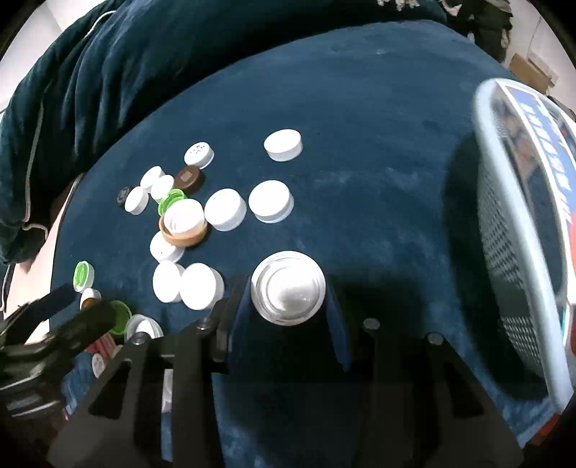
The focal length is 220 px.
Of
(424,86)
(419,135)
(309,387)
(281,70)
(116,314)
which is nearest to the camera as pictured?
(309,387)

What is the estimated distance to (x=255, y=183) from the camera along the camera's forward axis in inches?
7.12

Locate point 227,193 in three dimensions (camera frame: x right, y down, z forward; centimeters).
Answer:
(-4.5, -2.9, 17.1)

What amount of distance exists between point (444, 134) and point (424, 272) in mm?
143

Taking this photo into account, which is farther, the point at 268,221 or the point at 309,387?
the point at 268,221

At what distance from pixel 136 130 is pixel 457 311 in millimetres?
501

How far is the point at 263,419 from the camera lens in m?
0.101

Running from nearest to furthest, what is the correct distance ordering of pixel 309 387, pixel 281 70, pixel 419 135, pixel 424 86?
pixel 309 387, pixel 419 135, pixel 424 86, pixel 281 70

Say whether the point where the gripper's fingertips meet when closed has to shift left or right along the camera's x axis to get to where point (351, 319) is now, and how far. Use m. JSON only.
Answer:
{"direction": "right", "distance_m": 0.026}

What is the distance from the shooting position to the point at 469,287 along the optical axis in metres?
0.105

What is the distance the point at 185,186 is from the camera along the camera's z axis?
0.190 meters

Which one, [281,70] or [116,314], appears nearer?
[116,314]

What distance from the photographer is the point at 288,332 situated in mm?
124

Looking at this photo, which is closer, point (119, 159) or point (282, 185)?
point (282, 185)

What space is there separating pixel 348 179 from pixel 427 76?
0.790 feet

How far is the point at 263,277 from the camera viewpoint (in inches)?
4.68

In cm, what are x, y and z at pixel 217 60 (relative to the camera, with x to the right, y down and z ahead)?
(-12.3, -31.0, 30.4)

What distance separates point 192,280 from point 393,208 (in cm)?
15.0

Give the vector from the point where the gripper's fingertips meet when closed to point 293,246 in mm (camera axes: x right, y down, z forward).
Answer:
(5, -25, 20)

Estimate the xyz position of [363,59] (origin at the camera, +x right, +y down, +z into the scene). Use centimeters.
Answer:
(11.9, -25.9, 24.7)

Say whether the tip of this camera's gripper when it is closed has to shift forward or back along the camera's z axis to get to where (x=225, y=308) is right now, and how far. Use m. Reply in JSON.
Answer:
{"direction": "back", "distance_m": 0.037}

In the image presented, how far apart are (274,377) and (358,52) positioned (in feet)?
1.392

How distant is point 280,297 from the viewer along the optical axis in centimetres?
11.5

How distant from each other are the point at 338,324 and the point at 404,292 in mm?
61

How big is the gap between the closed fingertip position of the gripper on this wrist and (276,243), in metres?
0.037

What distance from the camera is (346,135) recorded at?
0.182 m

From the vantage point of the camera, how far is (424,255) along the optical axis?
0.123m
